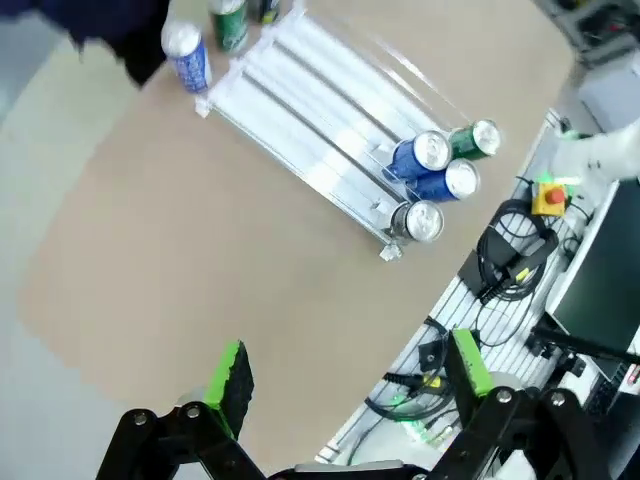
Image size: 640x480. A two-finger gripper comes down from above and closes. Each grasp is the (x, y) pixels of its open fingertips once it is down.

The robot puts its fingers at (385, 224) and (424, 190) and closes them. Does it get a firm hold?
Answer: No

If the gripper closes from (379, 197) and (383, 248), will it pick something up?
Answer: No

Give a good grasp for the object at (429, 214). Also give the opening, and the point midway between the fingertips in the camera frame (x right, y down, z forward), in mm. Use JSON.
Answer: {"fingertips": [[416, 198], [417, 244]], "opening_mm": 61, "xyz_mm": [130, -30, 470]}

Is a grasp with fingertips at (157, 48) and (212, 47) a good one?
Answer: Yes

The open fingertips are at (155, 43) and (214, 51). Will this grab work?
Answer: Yes

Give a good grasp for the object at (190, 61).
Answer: [[159, 60], [210, 37]]

